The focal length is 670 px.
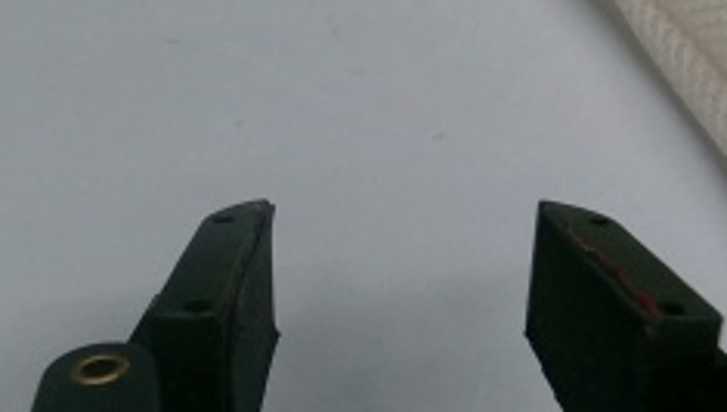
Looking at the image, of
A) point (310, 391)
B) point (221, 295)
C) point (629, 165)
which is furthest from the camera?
point (629, 165)

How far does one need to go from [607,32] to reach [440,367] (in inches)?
5.03

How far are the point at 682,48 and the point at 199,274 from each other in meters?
0.16

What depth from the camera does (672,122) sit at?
7.29 inches

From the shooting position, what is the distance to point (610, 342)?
7.9 centimetres

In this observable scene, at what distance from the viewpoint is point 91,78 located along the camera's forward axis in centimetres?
17.6

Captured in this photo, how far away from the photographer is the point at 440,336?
138 mm

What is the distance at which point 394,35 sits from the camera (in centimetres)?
19.8

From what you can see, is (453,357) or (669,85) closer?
(453,357)

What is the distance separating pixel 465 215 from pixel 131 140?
0.273 ft

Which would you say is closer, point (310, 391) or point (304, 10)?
point (310, 391)

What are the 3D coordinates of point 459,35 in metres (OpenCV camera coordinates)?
(0.028, -0.050, 0.201)

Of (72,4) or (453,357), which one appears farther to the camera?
(72,4)

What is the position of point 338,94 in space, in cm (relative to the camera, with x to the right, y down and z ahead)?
(-0.7, -3.0, 18.0)

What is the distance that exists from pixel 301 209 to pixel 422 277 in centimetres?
3.2

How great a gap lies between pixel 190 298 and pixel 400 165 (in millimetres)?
99

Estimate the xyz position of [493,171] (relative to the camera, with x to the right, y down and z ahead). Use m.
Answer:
(0.032, -0.008, 0.168)

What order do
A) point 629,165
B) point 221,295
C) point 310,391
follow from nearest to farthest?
1. point 221,295
2. point 310,391
3. point 629,165

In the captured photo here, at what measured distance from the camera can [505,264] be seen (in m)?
0.15

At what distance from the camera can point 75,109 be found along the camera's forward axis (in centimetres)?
16.9

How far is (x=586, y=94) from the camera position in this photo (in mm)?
189

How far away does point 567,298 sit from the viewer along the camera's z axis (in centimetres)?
9.0

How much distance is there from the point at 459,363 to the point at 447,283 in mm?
19
